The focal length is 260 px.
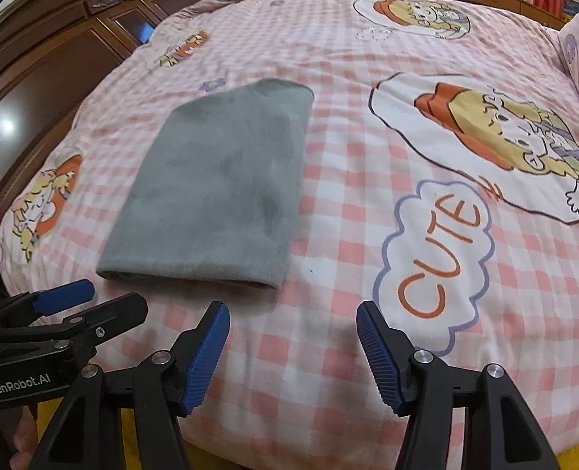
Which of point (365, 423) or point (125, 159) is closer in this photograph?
point (365, 423)

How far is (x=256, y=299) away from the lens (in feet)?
0.510

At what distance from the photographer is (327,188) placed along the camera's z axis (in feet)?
0.649

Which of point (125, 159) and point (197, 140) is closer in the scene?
point (197, 140)

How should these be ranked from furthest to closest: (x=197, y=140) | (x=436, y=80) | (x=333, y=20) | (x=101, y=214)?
(x=333, y=20), (x=436, y=80), (x=101, y=214), (x=197, y=140)

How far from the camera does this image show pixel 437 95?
0.861 ft

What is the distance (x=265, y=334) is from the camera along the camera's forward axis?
143 mm

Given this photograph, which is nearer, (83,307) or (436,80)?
(83,307)

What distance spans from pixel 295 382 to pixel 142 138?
376 millimetres

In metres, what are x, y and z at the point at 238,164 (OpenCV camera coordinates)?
(-0.037, -0.052, 0.184)

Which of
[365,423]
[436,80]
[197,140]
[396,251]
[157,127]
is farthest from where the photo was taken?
[157,127]

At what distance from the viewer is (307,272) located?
6.24 inches

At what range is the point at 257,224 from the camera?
15.2 centimetres

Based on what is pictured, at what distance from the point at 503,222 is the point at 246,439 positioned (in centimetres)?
22.7

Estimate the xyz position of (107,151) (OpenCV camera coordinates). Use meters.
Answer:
(-0.295, -0.136, 0.333)

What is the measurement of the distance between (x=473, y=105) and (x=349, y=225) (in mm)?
260

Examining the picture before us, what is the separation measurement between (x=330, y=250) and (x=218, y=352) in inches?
3.73

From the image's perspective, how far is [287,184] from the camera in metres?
0.161

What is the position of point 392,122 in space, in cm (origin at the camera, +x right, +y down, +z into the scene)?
(10.4, -11.5, 23.5)

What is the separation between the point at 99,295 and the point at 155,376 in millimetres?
169

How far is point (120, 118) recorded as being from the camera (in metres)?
0.393

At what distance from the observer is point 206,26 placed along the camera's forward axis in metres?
0.649

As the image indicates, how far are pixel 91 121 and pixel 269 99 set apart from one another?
0.517 m
